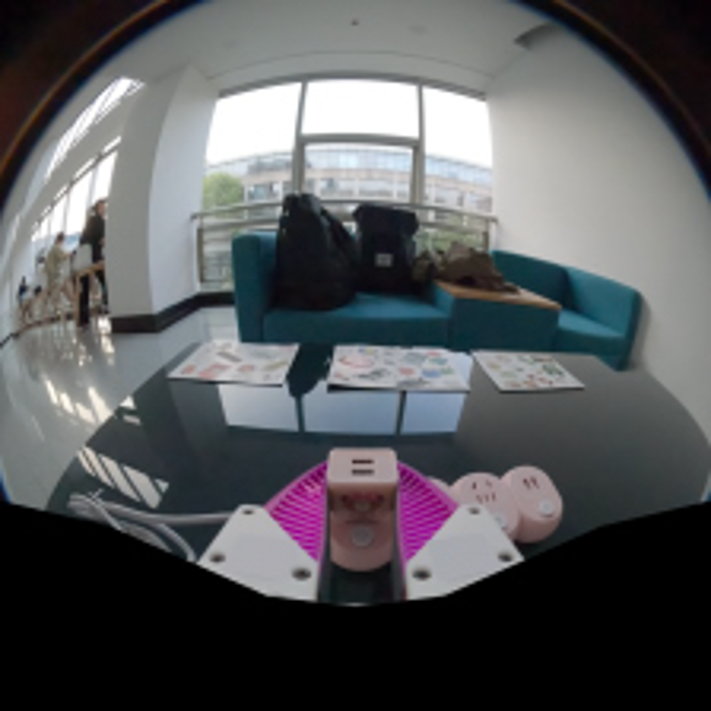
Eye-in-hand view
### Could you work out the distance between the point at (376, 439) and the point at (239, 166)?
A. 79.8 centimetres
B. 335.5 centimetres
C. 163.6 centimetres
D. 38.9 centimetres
B.

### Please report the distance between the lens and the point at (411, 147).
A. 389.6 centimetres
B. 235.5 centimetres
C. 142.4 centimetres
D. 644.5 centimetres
B.

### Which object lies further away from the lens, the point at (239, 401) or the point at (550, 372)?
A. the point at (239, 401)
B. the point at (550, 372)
B.

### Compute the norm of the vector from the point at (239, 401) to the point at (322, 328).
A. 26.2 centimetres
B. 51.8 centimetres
B.

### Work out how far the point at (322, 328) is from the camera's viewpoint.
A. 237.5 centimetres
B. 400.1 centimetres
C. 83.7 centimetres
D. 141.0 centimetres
C.

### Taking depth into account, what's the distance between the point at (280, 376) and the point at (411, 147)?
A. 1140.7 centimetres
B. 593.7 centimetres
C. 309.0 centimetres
C.

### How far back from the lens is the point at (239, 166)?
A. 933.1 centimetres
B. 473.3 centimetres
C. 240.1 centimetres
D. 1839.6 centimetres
C.

